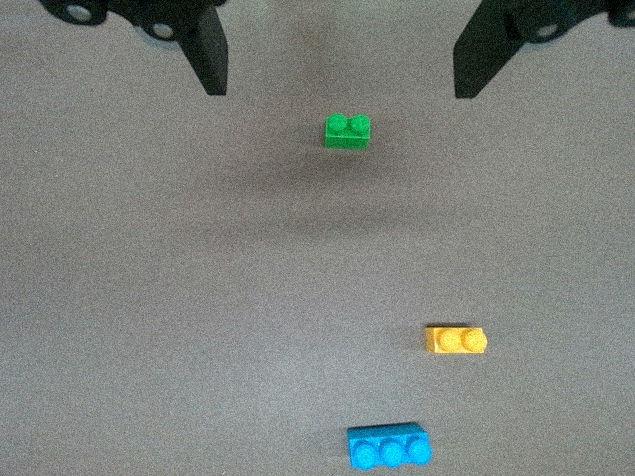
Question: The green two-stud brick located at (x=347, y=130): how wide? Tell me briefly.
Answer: Looks like 6.3 centimeters.

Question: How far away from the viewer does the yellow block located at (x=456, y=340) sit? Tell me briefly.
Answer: About 46.9 centimeters from the camera.

